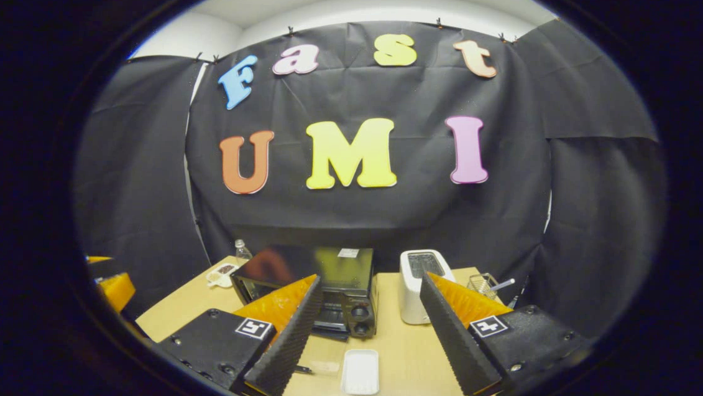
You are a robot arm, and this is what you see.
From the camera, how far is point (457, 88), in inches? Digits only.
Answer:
24.2
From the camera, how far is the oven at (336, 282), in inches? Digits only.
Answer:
15.0
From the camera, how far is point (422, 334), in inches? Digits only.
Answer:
14.3
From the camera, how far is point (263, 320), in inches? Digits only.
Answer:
3.1
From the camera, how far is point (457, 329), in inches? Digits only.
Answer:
2.6
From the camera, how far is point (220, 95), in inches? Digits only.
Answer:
29.2
